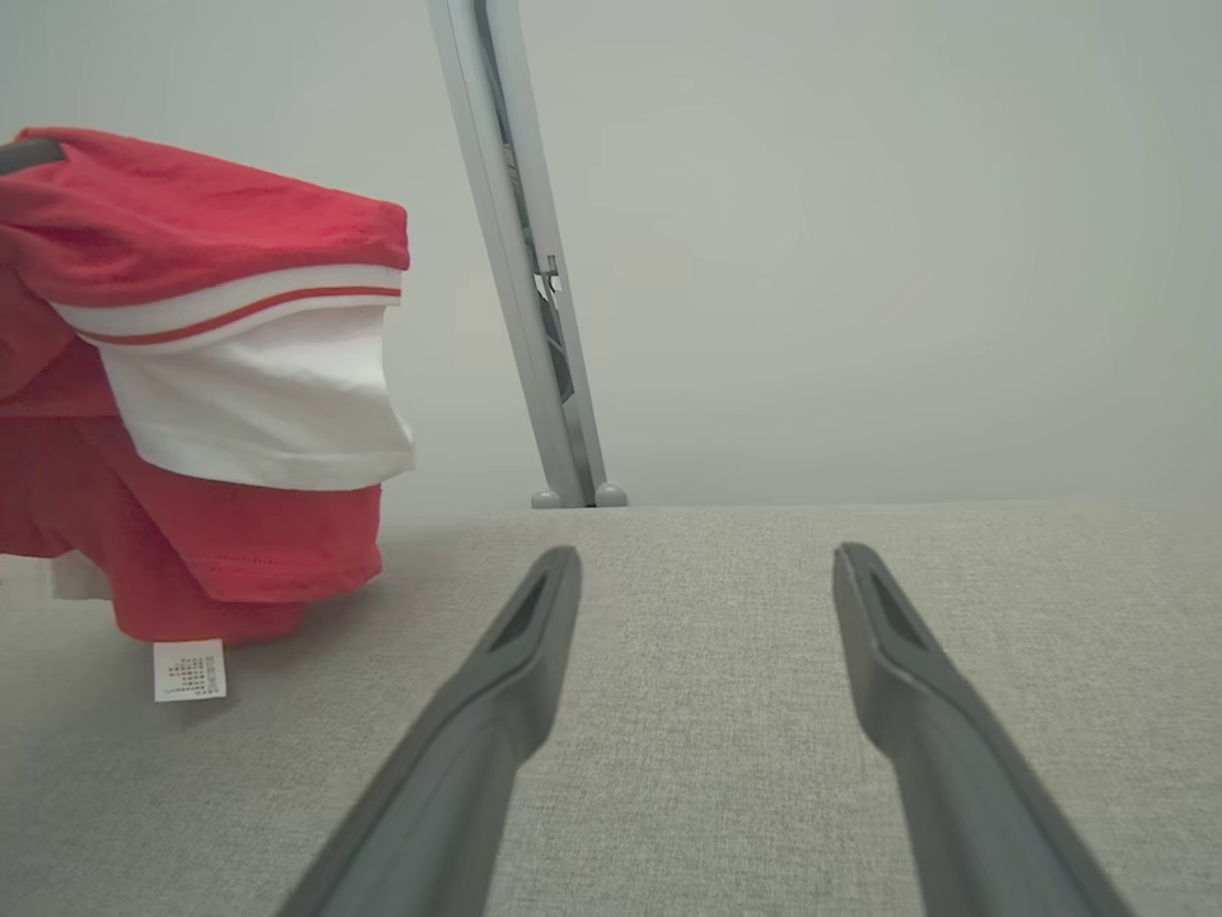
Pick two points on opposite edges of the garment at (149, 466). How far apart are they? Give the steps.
True size ≈ 19.8 cm
Edge pixels: (149, 142), (149, 641)
Apparent size = 641 - 142 = 499 px
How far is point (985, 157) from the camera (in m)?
0.541
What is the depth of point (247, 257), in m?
0.211
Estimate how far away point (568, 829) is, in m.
0.210
